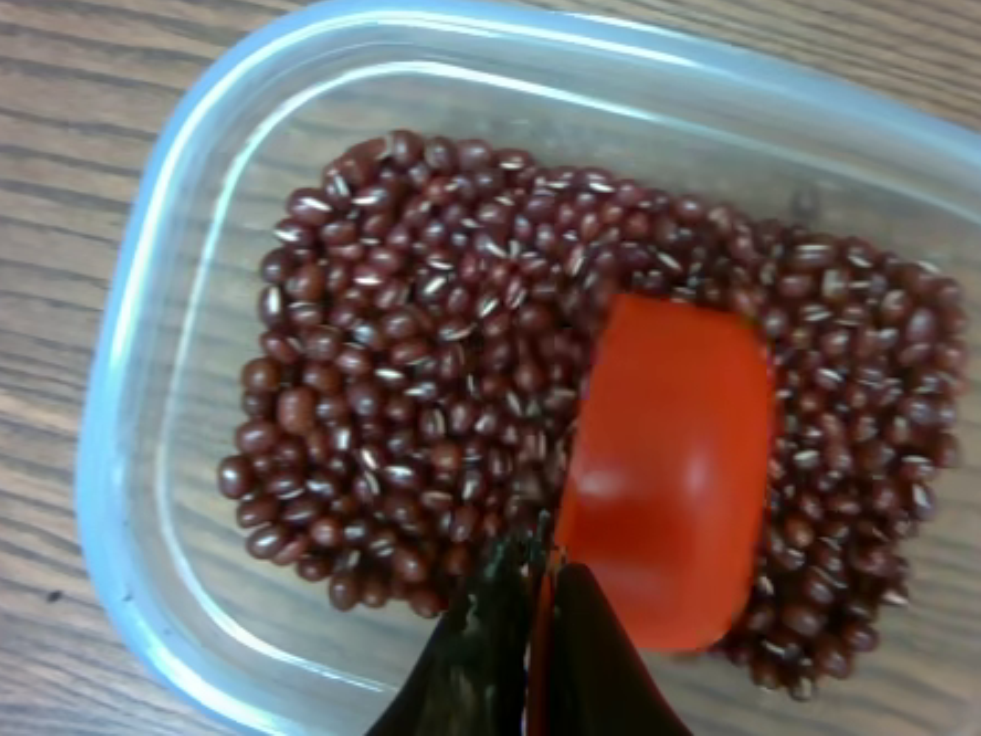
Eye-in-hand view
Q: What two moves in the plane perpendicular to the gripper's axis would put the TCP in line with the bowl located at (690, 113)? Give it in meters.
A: Right by 0.033 meters and up by 0.048 meters
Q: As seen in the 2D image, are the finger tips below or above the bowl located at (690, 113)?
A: Below
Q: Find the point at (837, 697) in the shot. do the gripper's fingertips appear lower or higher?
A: Higher
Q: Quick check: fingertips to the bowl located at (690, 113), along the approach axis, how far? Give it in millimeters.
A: 107 millimeters
